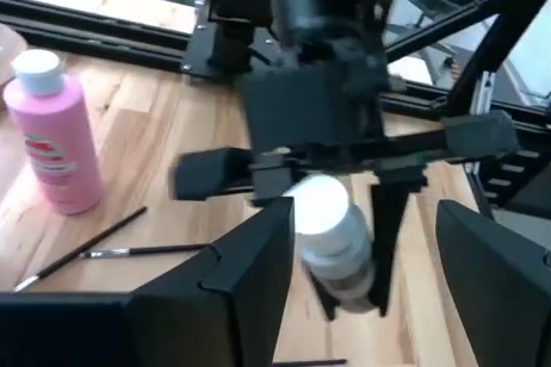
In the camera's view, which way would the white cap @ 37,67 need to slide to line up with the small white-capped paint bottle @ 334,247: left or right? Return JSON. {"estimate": "right"}
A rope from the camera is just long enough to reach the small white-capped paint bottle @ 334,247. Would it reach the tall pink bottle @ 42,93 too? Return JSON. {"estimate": "no"}
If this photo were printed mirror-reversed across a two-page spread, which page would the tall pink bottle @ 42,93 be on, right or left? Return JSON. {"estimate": "right"}
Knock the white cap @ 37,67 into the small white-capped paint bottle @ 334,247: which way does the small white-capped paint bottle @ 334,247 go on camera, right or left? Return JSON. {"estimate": "right"}
